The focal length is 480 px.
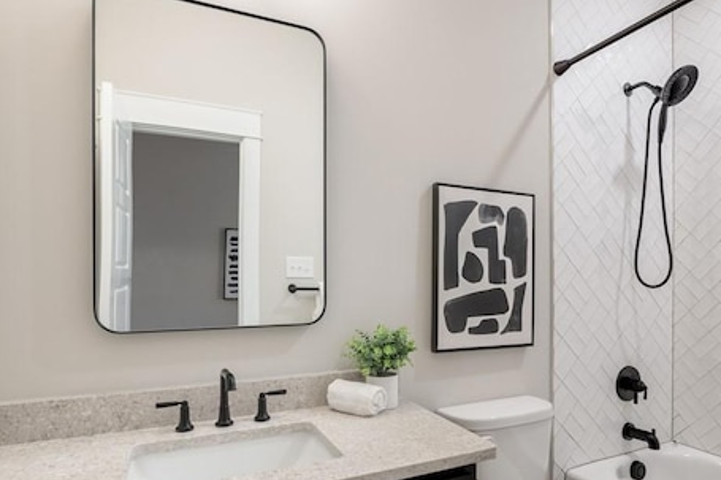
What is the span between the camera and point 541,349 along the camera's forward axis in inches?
75.5

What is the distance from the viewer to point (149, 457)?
1.23 m

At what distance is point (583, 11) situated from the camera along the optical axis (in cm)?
212

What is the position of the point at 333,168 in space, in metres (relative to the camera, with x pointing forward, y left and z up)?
(1.63, 0.08, 0.23)

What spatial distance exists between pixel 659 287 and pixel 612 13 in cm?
131

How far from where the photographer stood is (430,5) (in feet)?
5.97

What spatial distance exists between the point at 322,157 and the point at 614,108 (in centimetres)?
145

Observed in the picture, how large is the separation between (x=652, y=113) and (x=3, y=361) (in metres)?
2.67

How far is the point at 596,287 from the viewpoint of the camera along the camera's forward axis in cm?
203

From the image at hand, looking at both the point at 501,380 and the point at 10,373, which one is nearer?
the point at 10,373

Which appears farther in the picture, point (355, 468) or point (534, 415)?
point (534, 415)

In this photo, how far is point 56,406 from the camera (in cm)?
130

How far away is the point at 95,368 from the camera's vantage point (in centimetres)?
136

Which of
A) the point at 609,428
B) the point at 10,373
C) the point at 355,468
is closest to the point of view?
the point at 355,468

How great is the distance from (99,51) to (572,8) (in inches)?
72.0

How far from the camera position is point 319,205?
1.58 m

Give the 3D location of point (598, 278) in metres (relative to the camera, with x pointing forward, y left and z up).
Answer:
(2.04, -1.07, -0.17)

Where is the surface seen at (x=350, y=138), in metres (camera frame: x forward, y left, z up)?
(1.67, 0.02, 0.34)

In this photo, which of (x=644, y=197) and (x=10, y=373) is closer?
(x=10, y=373)

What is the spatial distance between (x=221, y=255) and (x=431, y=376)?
0.85m

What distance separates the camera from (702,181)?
2162 millimetres

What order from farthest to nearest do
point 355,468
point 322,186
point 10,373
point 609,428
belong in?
point 609,428
point 322,186
point 10,373
point 355,468

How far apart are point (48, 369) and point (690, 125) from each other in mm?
2731
